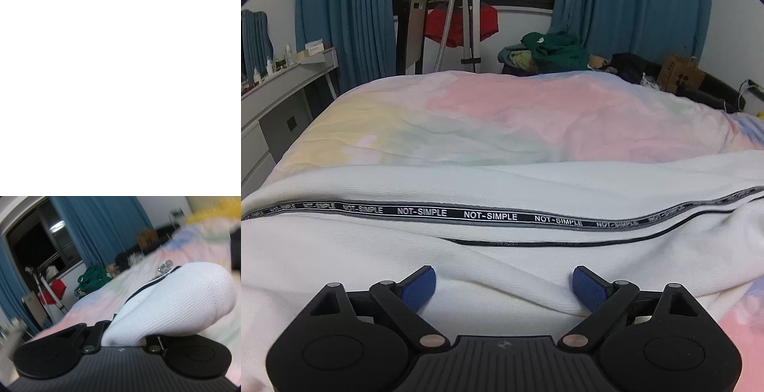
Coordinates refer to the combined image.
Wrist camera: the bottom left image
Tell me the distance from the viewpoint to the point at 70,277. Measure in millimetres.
The point at 70,277 appears at a camera distance of 1593 millimetres.
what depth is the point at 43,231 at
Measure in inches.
The z-distance from the camera to the point at 43,231 is 54.8 inches.
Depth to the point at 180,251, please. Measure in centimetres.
The z-distance from the camera to the point at 180,251 is 54.4 centimetres.
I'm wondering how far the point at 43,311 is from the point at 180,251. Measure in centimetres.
The estimated distance from the point at 43,311 to the point at 180,251 is 148.0 centimetres.
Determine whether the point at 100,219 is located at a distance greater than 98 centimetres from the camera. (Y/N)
Y
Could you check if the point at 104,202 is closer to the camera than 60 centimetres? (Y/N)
N
